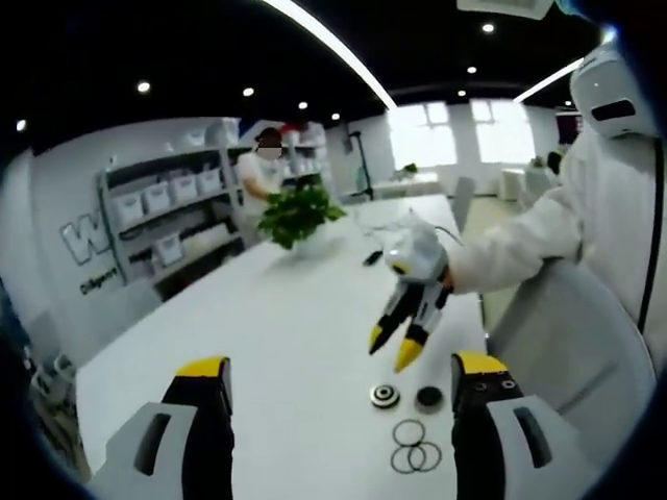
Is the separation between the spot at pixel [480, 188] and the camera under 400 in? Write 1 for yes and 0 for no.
1
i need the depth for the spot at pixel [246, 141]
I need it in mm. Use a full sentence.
From the lens, the spot at pixel [246, 141] is about 3086 mm away.
